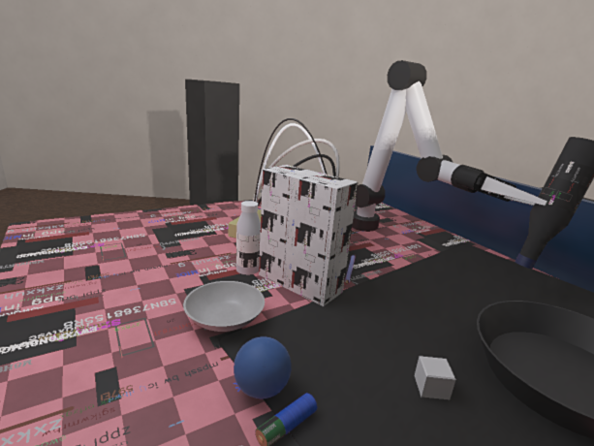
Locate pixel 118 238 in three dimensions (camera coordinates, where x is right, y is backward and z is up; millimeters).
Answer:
(-391, -785, -35)

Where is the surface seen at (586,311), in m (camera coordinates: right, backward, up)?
(0.527, -0.640, -0.161)

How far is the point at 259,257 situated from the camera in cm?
68.4

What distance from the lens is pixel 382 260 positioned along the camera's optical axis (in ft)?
2.56

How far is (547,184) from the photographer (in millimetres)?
613

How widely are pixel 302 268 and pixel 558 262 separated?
24.95 inches

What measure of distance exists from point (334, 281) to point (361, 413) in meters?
0.23

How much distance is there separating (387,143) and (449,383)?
572mm

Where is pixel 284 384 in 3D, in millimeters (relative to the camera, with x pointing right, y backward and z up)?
(-14, -397, -181)

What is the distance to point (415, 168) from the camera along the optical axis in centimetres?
114.1

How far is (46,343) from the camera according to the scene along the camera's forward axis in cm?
47.3

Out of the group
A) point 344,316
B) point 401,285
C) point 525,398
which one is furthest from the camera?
point 401,285

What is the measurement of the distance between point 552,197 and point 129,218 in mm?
906

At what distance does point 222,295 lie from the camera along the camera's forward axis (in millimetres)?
583

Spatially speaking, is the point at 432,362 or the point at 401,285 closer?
the point at 432,362

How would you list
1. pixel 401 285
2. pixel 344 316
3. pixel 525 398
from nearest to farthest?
pixel 525 398 < pixel 344 316 < pixel 401 285

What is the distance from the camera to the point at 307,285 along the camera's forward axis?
60.6 centimetres

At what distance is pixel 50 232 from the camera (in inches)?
31.21

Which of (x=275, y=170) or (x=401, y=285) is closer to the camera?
(x=275, y=170)

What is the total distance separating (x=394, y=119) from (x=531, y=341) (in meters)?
0.52

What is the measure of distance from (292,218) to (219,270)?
0.20 meters

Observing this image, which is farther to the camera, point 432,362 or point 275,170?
point 275,170

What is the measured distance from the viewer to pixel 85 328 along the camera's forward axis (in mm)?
507
